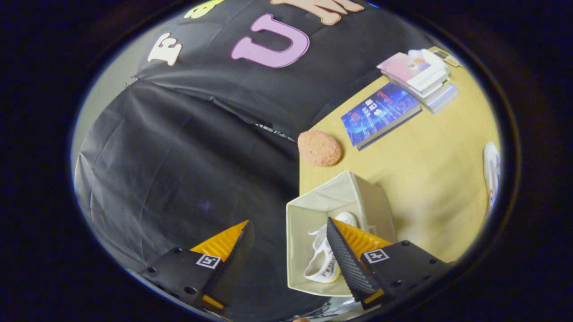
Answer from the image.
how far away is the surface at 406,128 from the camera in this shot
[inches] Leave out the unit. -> 12.0
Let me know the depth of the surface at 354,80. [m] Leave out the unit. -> 0.549
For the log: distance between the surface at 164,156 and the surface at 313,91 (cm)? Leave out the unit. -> 77.5
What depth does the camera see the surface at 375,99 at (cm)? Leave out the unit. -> 38.7
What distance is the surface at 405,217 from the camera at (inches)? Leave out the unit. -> 9.4
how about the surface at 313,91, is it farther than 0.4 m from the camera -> yes
